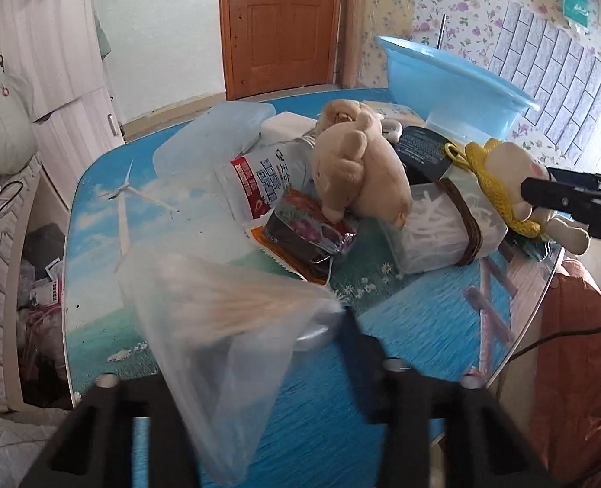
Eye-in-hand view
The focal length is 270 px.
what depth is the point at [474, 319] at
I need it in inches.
5.1 in
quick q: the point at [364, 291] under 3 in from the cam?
no
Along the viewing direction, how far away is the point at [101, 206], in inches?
7.0 in
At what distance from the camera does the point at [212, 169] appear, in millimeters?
167 mm
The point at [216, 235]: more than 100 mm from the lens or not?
yes
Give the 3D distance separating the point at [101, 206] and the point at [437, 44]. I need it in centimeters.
174.3 cm
